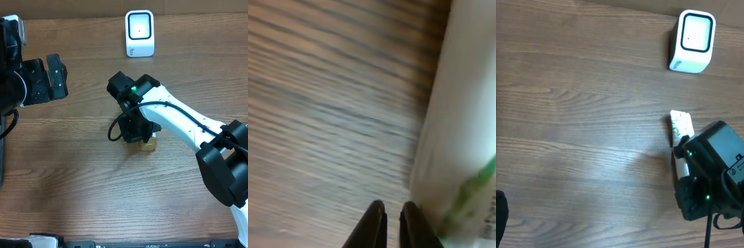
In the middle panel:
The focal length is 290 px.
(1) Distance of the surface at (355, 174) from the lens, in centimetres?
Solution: about 14.0 cm
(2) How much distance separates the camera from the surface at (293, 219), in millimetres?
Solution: about 163 mm
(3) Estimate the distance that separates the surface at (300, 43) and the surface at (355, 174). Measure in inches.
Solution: about 2.6 in
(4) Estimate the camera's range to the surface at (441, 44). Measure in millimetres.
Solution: about 103 mm
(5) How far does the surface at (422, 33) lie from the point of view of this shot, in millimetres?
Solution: about 102 mm
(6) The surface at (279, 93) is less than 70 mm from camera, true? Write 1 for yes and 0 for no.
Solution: 0
